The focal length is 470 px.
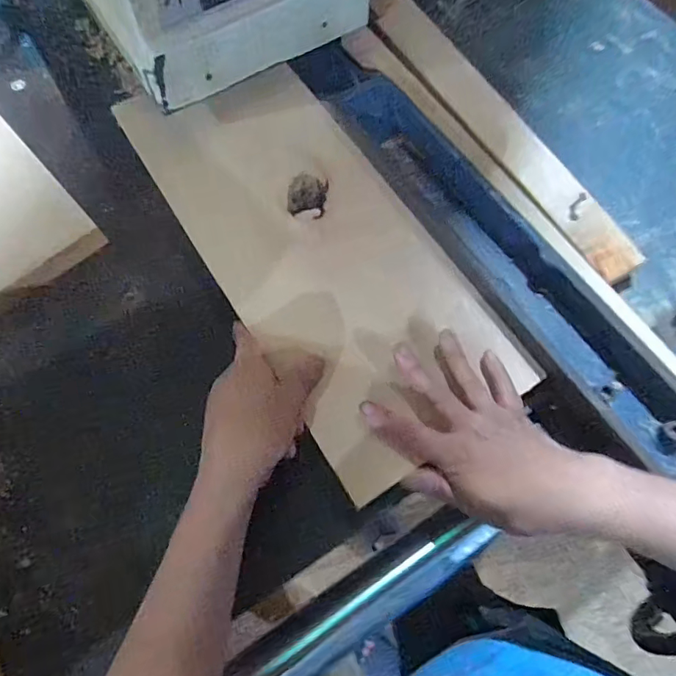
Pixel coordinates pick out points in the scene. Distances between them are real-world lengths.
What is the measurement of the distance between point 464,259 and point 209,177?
231 mm

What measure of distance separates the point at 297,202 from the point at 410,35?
236mm

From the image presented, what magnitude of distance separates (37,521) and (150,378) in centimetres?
12.7

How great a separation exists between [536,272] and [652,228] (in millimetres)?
137

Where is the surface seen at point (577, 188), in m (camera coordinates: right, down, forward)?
(0.207, -0.129, 0.407)

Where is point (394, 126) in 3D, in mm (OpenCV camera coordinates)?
(53, -197, 438)

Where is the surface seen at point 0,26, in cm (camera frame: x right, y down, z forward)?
(-38.2, -35.2, 53.4)

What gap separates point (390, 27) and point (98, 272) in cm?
38.7

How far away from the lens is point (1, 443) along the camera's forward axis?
362 mm

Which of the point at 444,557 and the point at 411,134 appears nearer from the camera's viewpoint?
the point at 444,557

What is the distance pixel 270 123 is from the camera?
445 mm

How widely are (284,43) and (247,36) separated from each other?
3.9 centimetres

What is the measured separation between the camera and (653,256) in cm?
41.9

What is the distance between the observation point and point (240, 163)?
420 millimetres

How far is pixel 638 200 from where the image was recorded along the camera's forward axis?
1.436 feet

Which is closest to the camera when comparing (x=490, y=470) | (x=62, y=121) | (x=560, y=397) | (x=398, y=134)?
(x=490, y=470)

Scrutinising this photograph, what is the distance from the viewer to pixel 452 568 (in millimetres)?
350

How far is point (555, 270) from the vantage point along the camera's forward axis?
37.1cm

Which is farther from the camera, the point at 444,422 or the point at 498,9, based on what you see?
the point at 498,9

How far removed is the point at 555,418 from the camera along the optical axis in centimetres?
35.3

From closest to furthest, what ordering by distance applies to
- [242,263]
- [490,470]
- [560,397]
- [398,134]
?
[490,470] → [560,397] → [242,263] → [398,134]

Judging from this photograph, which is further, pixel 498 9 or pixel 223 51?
pixel 498 9

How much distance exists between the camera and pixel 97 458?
1.196 ft
